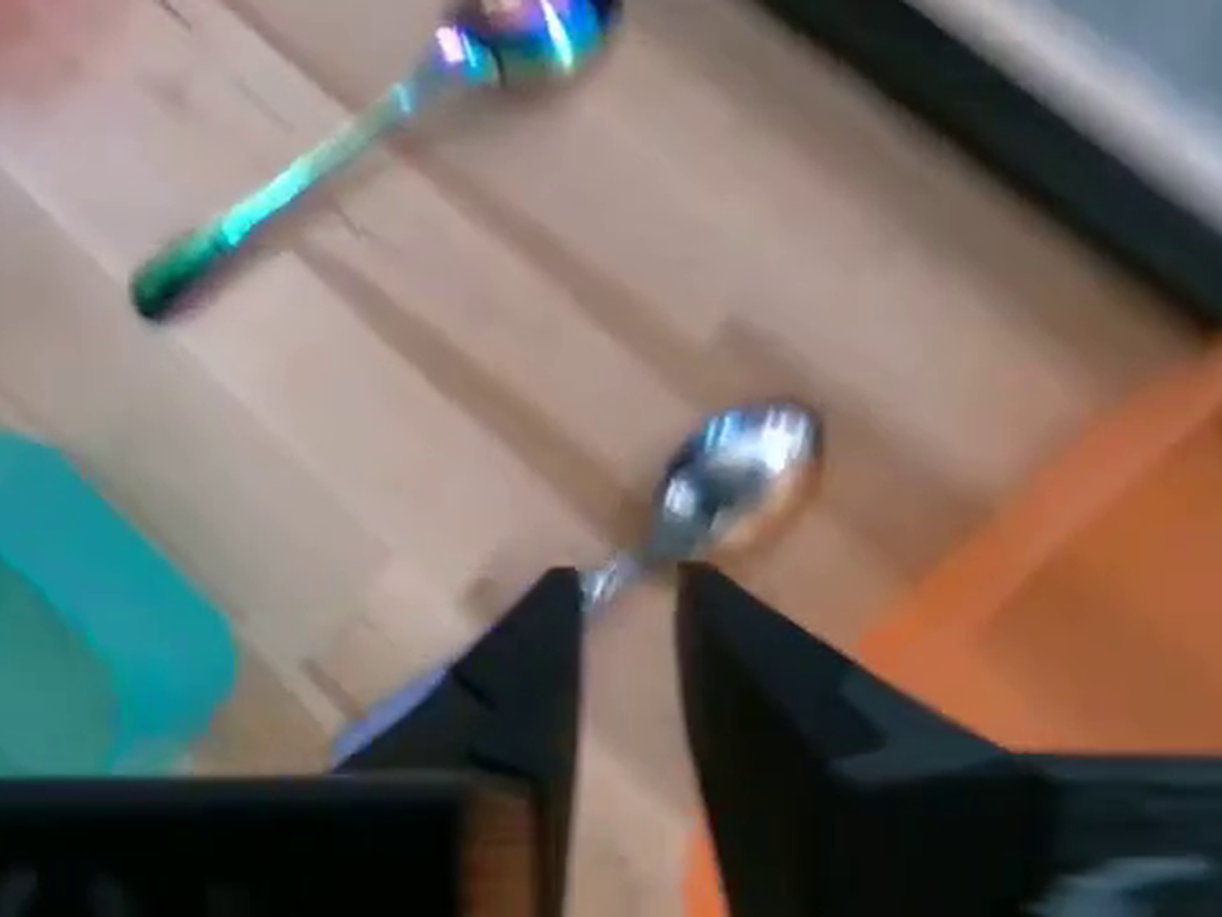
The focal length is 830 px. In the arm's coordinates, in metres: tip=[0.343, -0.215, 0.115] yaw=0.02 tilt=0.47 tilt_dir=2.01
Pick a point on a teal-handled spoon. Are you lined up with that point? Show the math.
Teal-handled spoon: pixel (510, 42)
Spot straight below the gripper: (676, 554)
Error right in the image ≈ -0.044 m
Error up in the image ≈ 0.143 m
Image right, in the arm's axes = (cos(yaw), sin(yaw)) = (cos(0.02), sin(0.02)) = (1.000, 0.020)
Image up, in the arm's axes = (-sin(yaw), cos(yaw)) = (-0.020, 1.000)
Move = error right × image right + error up × image up = -0.044 × (1.000, 0.020) + 0.143 × (-0.020, 1.000) = (-0.047, 0.142) m
Goal = tip + move = (0.343, -0.215) + (-0.047, 0.142) = (0.296, -0.073) m
Length of the move = √((-0.047)² + 0.142²) = 0.150 m
Lined up (within 0.02 m)? 0.150 ≥ 0.02, so no
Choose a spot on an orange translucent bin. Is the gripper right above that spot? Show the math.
Orange translucent bin: pixel (1126, 625)
Spot straight below the gripper: (676, 554)
Error right in the image ≈ 0.115 m
Error up in the image ≈ -0.017 m
Image right, in the arm's axes = (cos(yaw), sin(yaw)) = (cos(0.02), sin(0.02)) = (1.000, 0.020)
Image up, in the arm's axes = (-sin(yaw), cos(yaw)) = (-0.020, 1.000)
Move = error right × image right + error up × image up = 0.115 × (1.000, 0.020) + (-0.017) × (-0.020, 1.000) = (0.115, -0.015) m
Goal = tip + move = (0.343, -0.215) + (0.115, -0.015) = (0.458, -0.230) m
Length of the move = √(0.115² + (-0.015)²) = 0.116 m
Lined up (within 0.02 m)? 0.116 ≥ 0.02, so no
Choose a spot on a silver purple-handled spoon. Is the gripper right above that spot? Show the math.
Silver purple-handled spoon: pixel (742, 472)
Spot straight below the gripper: (676, 554)
Error right in the image ≈ 0.018 m
Error up in the image ≈ 0.023 m
Image right, in the arm's axes = (cos(yaw), sin(yaw)) = (cos(0.02), sin(0.02)) = (1.000, 0.020)
Image up, in the arm's axes = (-sin(yaw), cos(yaw)) = (-0.020, 1.000)
Move = error right × image right + error up × image up = 0.018 × (1.000, 0.020) + 0.023 × (-0.020, 1.000) = (0.018, 0.023) m
Goal = tip + move = (0.343, -0.215) + (0.018, 0.023) = (0.361, -0.192) m
Length of the move = √(0.018² + 0.023²) = 0.029 m
Lined up (within 0.02 m)? 0.029 ≥ 0.02, so no
